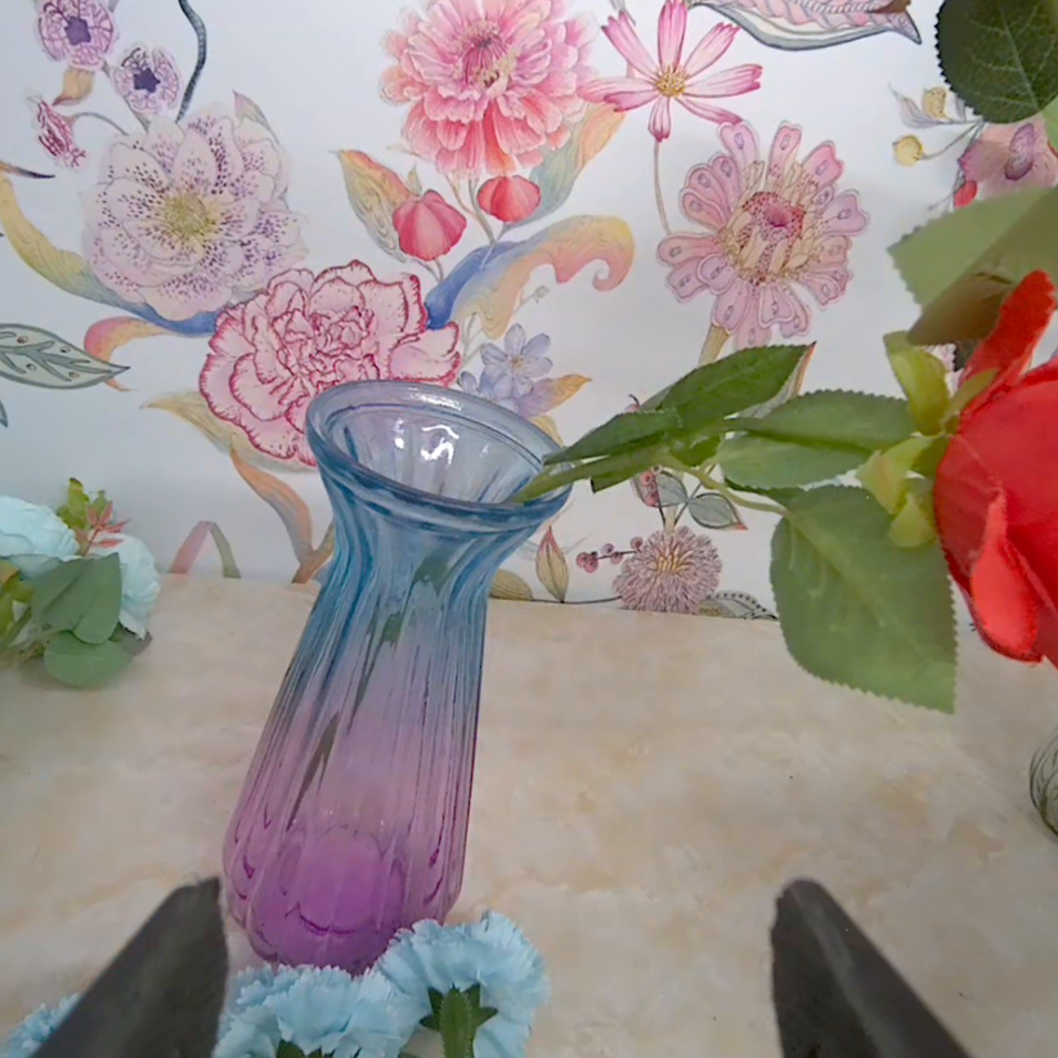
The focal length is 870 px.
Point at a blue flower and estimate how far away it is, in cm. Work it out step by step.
Position in the image: (483, 955)
Opposite edges: (417, 924), (531, 1026)
Size in the image = sqrt((531 - 417)**2 + (1026 - 924)**2) = 153 px
Physical size ~ 5.8 cm
Distance from the camera = focal length * physical size / size in the image = 870 * 5.8 / 153 = 33.0 cm
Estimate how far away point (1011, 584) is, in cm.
16.3
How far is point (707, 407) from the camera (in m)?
0.249
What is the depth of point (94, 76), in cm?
45.8
